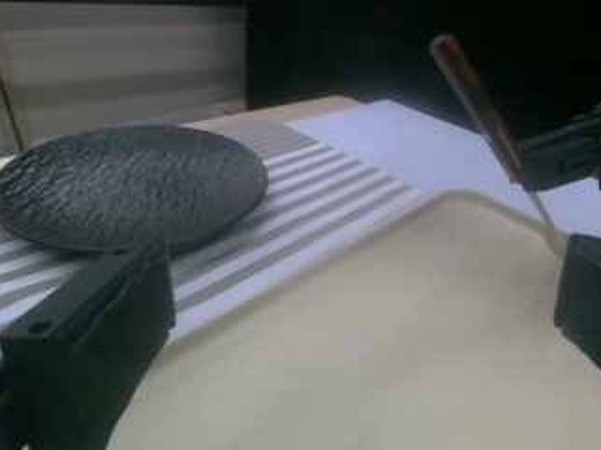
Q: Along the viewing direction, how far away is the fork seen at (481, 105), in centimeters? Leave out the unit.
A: 21.3
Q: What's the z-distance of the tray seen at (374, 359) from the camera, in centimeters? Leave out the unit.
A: 23.7
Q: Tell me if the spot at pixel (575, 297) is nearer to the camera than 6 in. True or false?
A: true
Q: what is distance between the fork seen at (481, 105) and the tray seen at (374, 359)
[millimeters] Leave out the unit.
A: 154
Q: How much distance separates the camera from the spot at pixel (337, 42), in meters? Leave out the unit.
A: 1.263
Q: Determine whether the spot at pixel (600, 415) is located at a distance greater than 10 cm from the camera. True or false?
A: true
